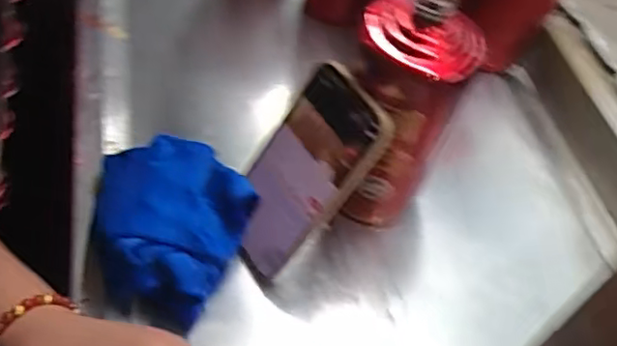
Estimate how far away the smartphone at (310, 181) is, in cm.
45.1
